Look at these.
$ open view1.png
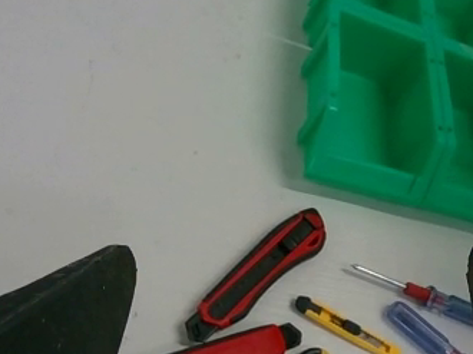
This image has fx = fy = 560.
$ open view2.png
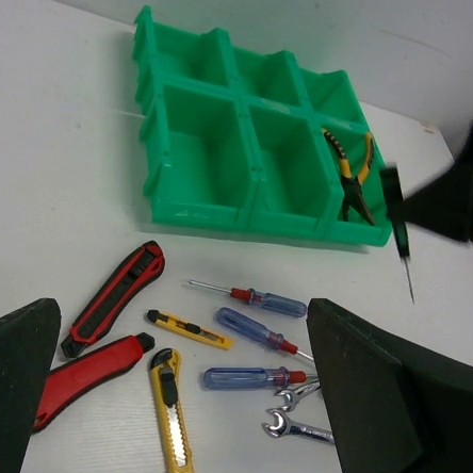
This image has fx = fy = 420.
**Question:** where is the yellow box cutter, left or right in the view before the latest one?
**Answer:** Right.

